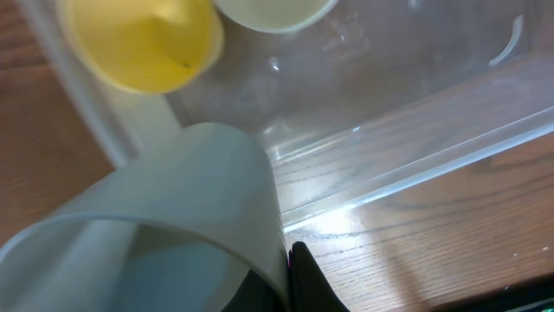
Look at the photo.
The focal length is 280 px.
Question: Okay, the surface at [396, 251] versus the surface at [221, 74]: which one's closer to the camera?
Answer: the surface at [221, 74]

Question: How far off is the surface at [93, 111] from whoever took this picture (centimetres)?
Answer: 24 centimetres

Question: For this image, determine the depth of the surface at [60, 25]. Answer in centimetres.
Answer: 22 centimetres

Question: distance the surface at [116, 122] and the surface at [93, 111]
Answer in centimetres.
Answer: 2 centimetres

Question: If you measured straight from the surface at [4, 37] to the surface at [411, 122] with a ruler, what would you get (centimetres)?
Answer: 34 centimetres

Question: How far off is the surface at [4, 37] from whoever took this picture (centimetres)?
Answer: 22 centimetres

